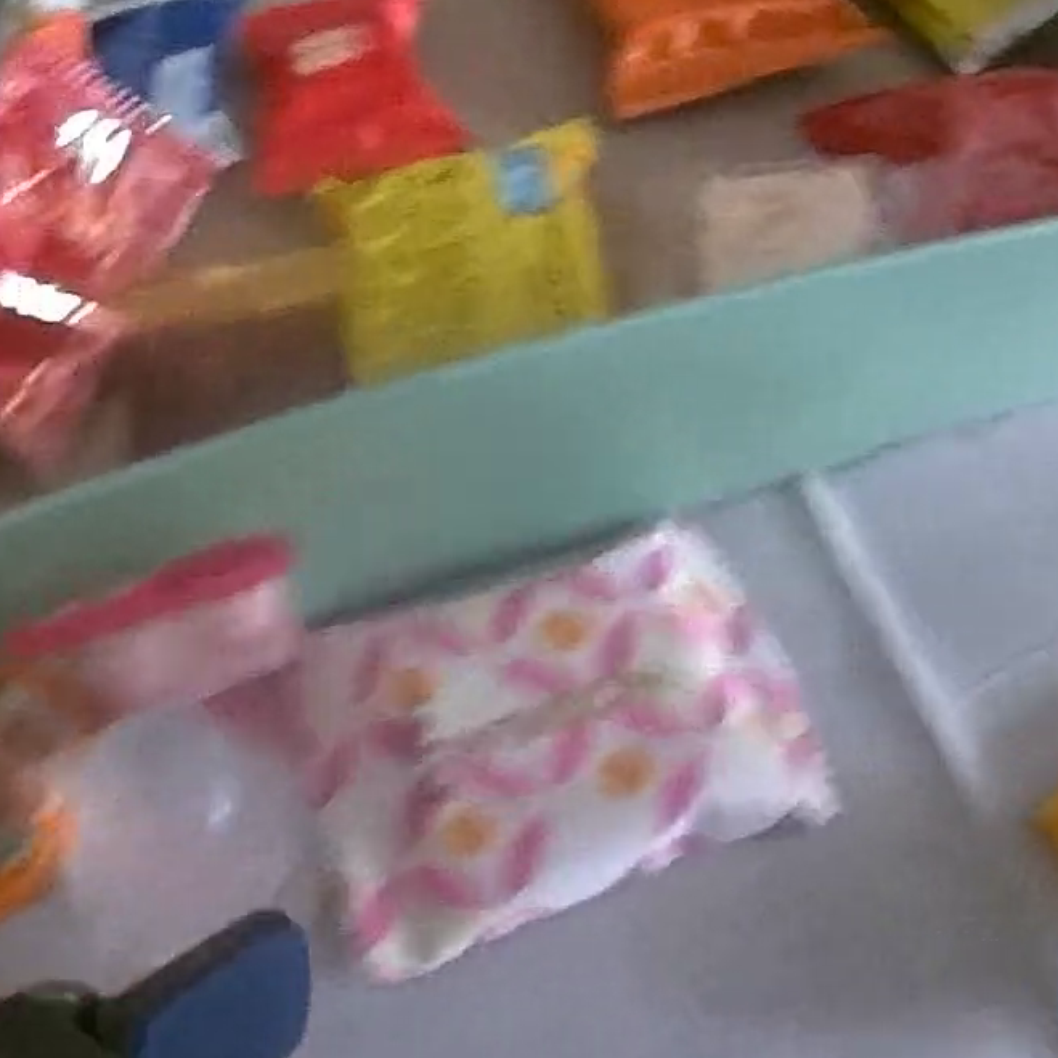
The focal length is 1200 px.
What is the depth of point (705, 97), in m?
0.289
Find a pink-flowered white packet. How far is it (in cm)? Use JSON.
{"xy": [506, 753], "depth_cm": 19.6}
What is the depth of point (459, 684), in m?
0.200
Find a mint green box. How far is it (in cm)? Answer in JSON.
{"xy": [506, 456], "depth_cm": 19.2}
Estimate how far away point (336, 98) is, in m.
0.258
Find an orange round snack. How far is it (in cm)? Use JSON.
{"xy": [702, 0], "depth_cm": 27.5}
